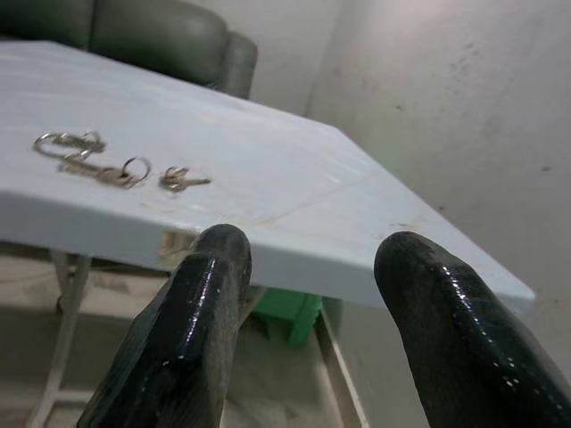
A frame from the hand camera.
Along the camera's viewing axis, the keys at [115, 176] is 0.308 metres out.
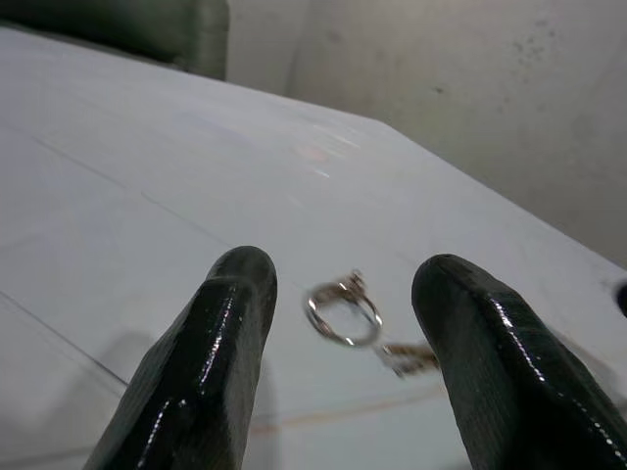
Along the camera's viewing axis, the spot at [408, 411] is 0.178 metres out.
